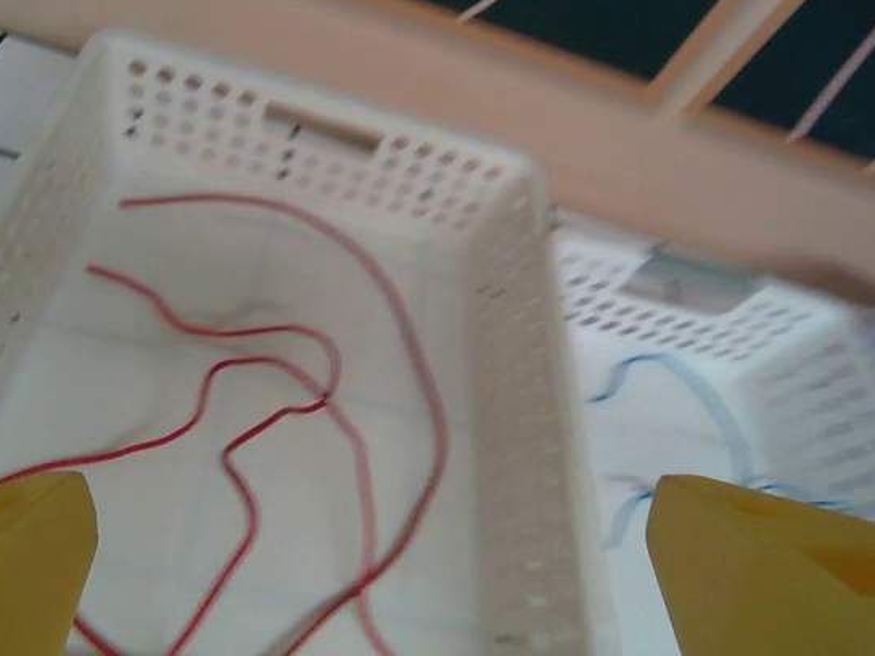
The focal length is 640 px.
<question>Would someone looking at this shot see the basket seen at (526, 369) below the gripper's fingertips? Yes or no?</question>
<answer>No</answer>
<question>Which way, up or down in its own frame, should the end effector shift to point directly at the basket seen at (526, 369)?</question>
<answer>Down</answer>
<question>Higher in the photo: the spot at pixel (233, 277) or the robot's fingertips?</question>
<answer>The spot at pixel (233, 277)</answer>
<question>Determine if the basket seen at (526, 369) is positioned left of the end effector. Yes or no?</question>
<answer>No</answer>
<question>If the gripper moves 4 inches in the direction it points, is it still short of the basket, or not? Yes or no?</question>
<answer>Yes</answer>
